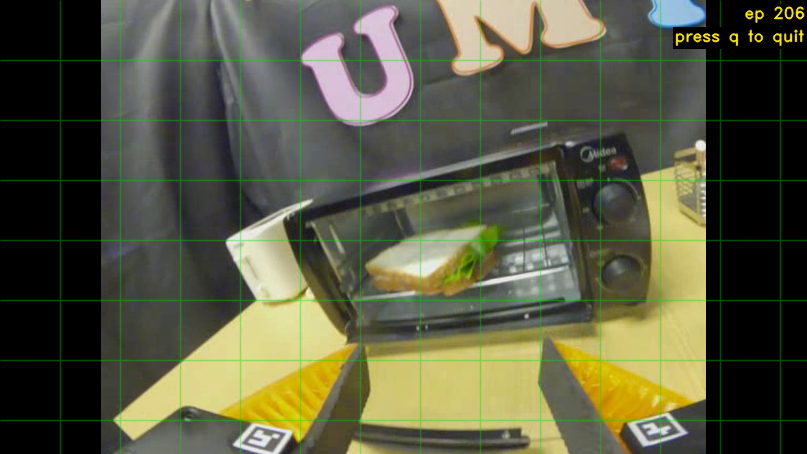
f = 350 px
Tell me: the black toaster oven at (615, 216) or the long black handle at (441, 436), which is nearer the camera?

long black handle

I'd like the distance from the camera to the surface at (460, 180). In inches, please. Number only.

11.4

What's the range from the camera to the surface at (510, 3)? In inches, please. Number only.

22.6

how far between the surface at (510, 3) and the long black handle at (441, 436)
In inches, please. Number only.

33.0

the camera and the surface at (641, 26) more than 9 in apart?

Yes

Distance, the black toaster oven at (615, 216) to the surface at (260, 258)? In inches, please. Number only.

24.2

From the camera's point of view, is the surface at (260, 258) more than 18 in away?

Yes

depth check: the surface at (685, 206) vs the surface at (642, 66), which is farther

surface at (642, 66)

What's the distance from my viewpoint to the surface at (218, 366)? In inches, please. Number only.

18.2

